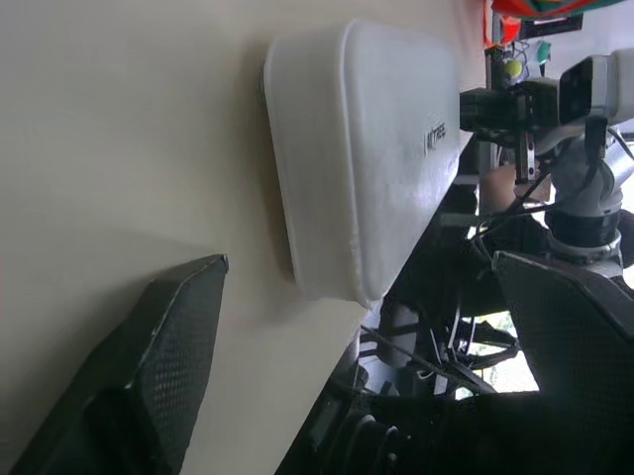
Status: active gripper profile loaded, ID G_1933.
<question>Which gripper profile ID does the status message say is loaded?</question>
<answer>G_1933</answer>
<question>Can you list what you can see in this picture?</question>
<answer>A white rounded box with raised lettering, dark gripper fingers, a pale table, a grey and black robot arm, and some cables in the background.</answer>
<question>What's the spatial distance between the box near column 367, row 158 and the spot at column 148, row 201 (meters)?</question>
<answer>The 3D distance between the box near column 367, row 158 and the spot at column 148, row 201 comes to 0.054 meters.</answer>
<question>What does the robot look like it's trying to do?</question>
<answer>Probably pick up a white container</answer>
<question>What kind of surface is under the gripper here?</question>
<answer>A plain, pale tabletop</answer>
